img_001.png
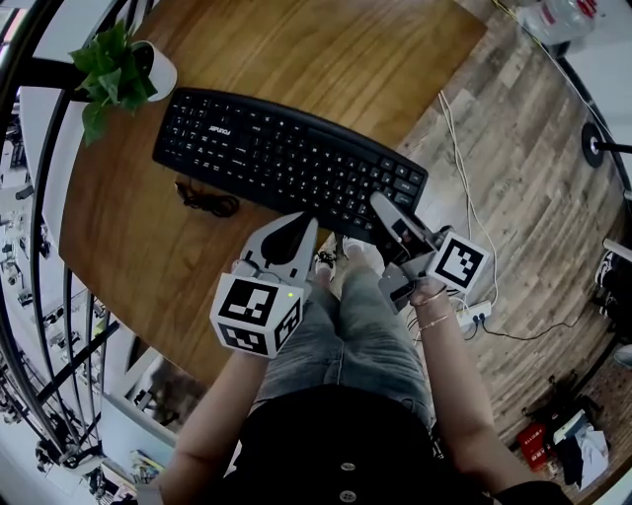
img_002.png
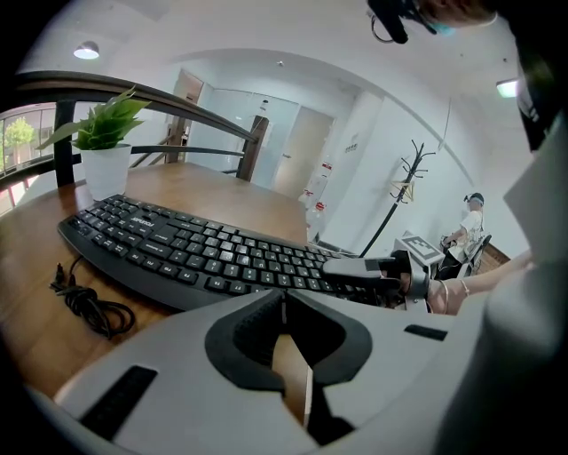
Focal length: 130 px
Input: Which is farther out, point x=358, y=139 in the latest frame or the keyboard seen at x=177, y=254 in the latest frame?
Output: Point x=358, y=139 in the latest frame.
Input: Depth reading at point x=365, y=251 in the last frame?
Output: Approximately 151.5 cm.
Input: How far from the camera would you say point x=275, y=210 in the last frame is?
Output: Approximately 37.2 cm.
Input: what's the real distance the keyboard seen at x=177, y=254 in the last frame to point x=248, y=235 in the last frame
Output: Approximately 10.0 cm.
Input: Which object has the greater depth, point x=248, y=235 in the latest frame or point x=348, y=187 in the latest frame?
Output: Point x=348, y=187 in the latest frame.
